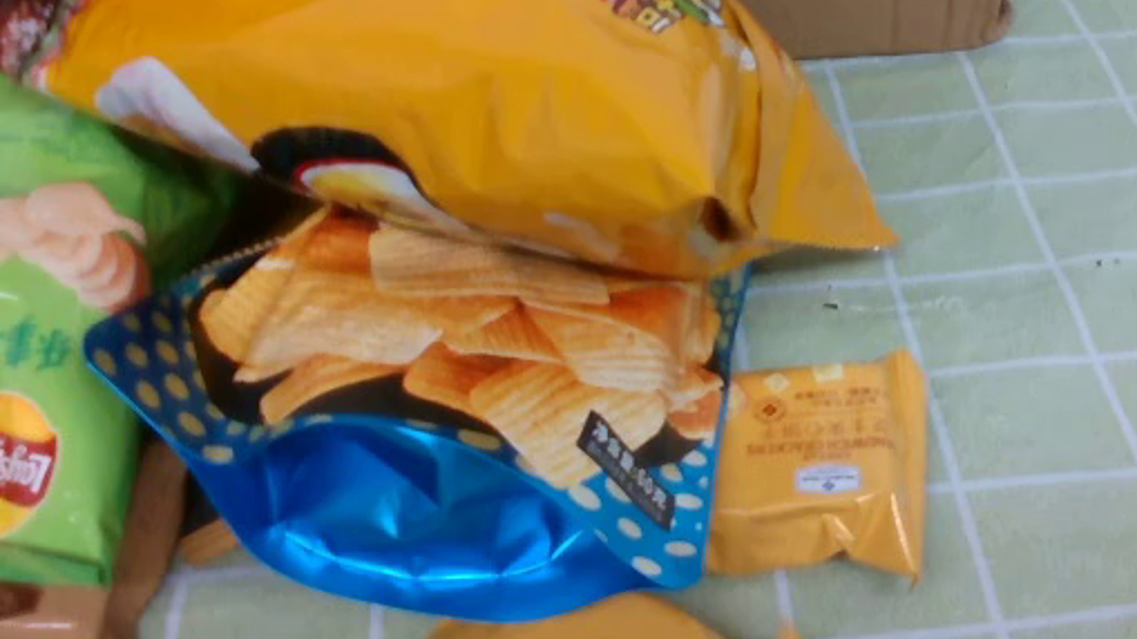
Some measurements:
1. Which is the closer of the two, the small orange packet or the big yellow bag near column 427, row 12?
The small orange packet and the big yellow bag near column 427, row 12 differ in depth, and the closer of them is the big yellow bag.
2. Can I get the width of the small orange packet in centimetres? Roughly is fine.
The breadth of the small orange packet is about 5 centimetres.
3. How far into the scene is the blue chip bag near column 450, row 439, counting from the camera in centimetres? Roughly is fine.
The picture puts the blue chip bag near column 450, row 439 at a depth of 26 centimetres.
